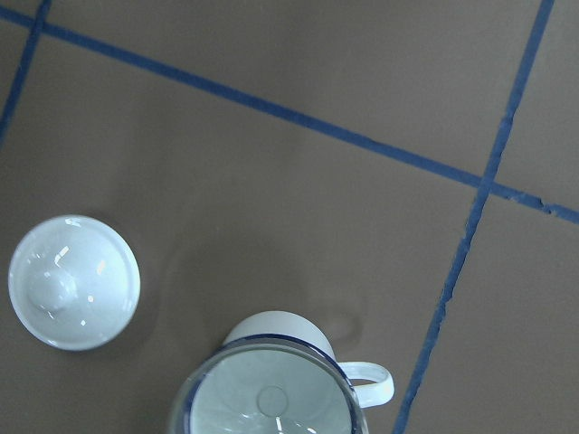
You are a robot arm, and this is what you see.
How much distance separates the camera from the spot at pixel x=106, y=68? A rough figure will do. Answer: 357 millimeters.
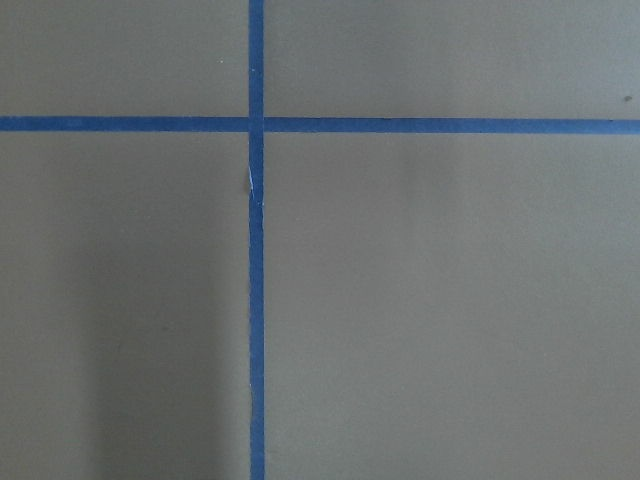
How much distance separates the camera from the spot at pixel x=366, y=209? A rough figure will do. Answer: 316 millimeters.
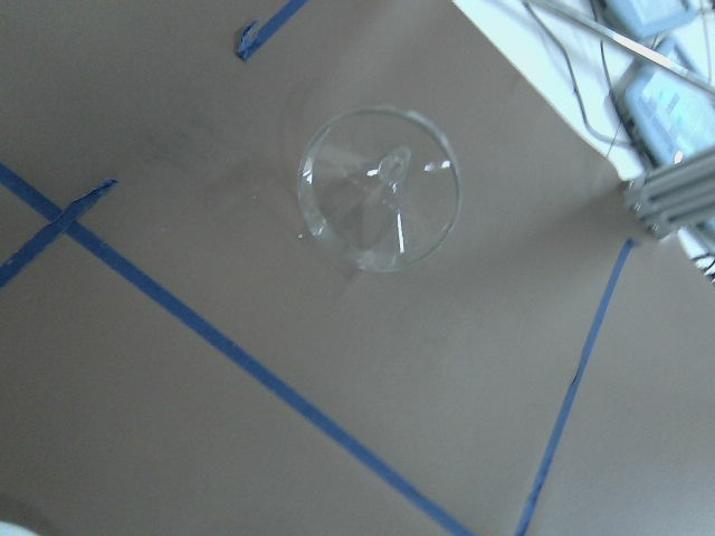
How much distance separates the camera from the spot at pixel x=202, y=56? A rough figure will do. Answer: 381 millimeters.
